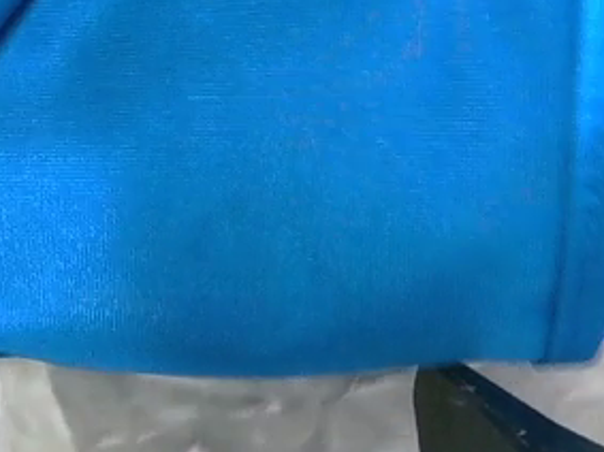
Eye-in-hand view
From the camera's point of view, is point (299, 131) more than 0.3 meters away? nope
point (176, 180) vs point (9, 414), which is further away point (9, 414)
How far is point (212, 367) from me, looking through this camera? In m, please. about 0.142 meters
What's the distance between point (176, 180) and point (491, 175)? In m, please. about 0.049 meters
